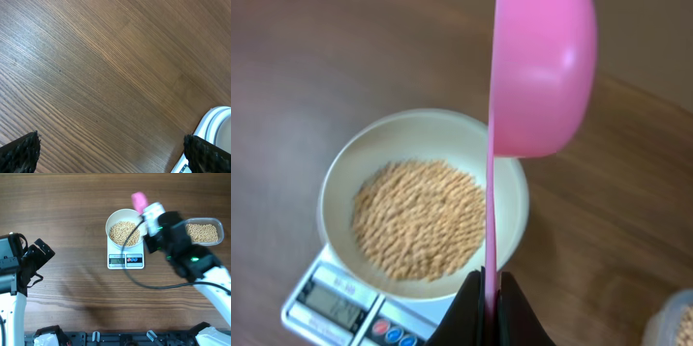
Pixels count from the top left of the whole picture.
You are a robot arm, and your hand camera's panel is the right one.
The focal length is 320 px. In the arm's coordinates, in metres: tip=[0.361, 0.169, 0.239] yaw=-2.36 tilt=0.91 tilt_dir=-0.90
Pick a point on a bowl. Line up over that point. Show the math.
Bowl: at (338, 177)
Spot straight below the gripper: (456, 317)
Offset right in the picture ≈ -0.111 m
Offset up in the picture ≈ 0.105 m
Picture right, in the arm's axes = (cos(yaw), sin(yaw)) = (cos(-2.36), sin(-2.36)) = (-0.710, -0.704)
Picture up, in the arm's axes = (-sin(yaw), cos(yaw)) = (0.704, -0.710)
Move = offset right * picture right + offset up * picture up = -0.111 * (-0.710, -0.704) + 0.105 * (0.704, -0.710) = (0.153, 0.004) m
Goal = tip + move = (0.361, 0.169) + (0.153, 0.004) = (0.514, 0.173) m
Distance to move = sqrt(0.153^2 + 0.004^2) = 0.153 m
Lined up before moving (within 0.02 m)? 0.153 >= 0.02, so no
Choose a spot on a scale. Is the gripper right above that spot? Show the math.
Scale: at (330, 302)
Spot straight below the gripper: (456, 317)
Offset right in the picture ≈ -0.119 m
Offset up in the picture ≈ 0.009 m
Picture right, in the arm's axes = (cos(yaw), sin(yaw)) = (cos(-2.36), sin(-2.36)) = (-0.710, -0.704)
Picture up, in the arm's axes = (-sin(yaw), cos(yaw)) = (0.704, -0.710)
Move = offset right * picture right + offset up * picture up = -0.119 * (-0.710, -0.704) + 0.009 * (0.704, -0.710) = (0.091, 0.077) m
Goal = tip + move = (0.361, 0.169) + (0.091, 0.077) = (0.452, 0.246) m
Distance to move = sqrt(0.091^2 + 0.077^2) = 0.119 m
Lined up (within 0.02 m)? 0.119 >= 0.02, so no
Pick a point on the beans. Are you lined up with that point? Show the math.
Beans: at (417, 216)
Spot straight below the gripper: (456, 317)
Offset right in the picture ≈ -0.044 m
Offset up in the picture ≈ 0.086 m
Picture right, in the arm's axes = (cos(yaw), sin(yaw)) = (cos(-2.36), sin(-2.36)) = (-0.710, -0.704)
Picture up, in the arm's axes = (-sin(yaw), cos(yaw)) = (0.704, -0.710)
Move = offset right * picture right + offset up * picture up = -0.044 * (-0.710, -0.704) + 0.086 * (0.704, -0.710) = (0.092, -0.030) m
Goal = tip + move = (0.361, 0.169) + (0.092, -0.030) = (0.453, 0.139) m
Distance to move = sqrt(0.092^2 + (-0.030)^2) = 0.097 m
Lined up (within 0.02 m)? 0.097 >= 0.02, so no
